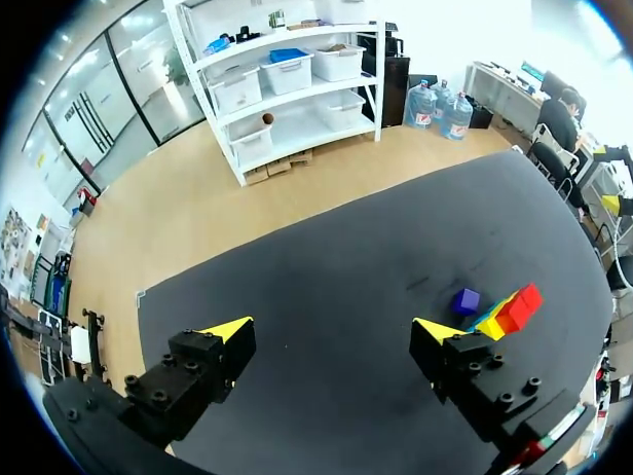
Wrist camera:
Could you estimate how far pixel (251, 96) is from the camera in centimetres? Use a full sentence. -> Looking through the camera, pixel (251, 96) is about 99 cm away.
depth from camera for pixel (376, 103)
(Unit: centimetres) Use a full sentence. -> The distance from the camera to pixel (376, 103) is 129 cm.
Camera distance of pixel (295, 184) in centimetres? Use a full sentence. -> The distance from the camera to pixel (295, 184) is 140 cm.
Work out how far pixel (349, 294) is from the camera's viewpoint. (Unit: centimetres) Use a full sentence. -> The picture puts pixel (349, 294) at a depth of 31 cm.
